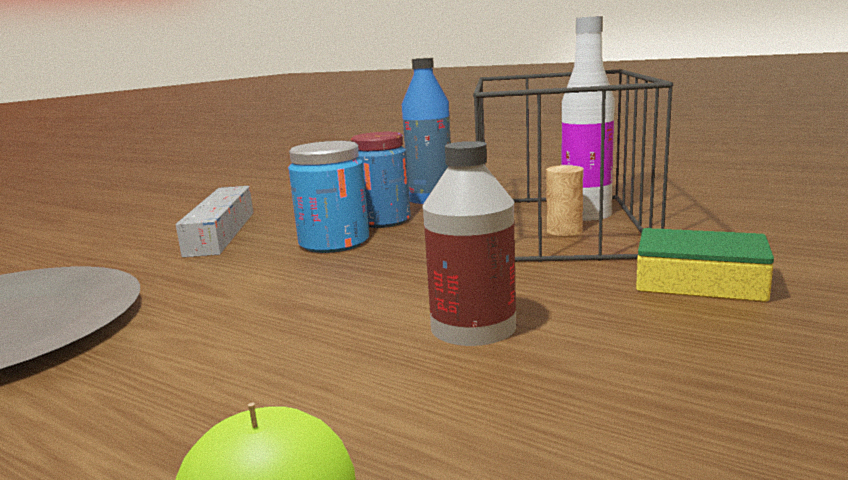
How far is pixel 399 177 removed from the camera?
0.760 metres

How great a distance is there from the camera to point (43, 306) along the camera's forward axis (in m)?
0.580

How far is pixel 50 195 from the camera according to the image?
1099mm

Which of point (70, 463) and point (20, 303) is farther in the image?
point (20, 303)

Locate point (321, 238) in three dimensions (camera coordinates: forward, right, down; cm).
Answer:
(68.2, -11.2, -0.2)

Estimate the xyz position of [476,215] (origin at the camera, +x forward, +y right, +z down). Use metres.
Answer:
(0.431, 0.036, -0.017)

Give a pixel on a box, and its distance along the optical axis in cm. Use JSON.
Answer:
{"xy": [214, 222], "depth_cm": 69.8}

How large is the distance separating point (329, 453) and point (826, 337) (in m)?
0.372

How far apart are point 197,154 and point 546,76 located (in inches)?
37.38

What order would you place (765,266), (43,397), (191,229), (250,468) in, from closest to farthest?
1. (250,468)
2. (43,397)
3. (765,266)
4. (191,229)

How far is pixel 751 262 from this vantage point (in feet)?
1.623

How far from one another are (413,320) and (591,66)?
38.5cm

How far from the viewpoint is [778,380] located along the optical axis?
0.392 m

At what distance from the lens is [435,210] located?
1.454 ft

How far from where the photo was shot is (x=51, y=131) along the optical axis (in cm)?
218.2

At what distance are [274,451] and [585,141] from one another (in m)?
0.572

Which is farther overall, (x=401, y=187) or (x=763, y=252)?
(x=401, y=187)

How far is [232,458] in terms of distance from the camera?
0.241 metres
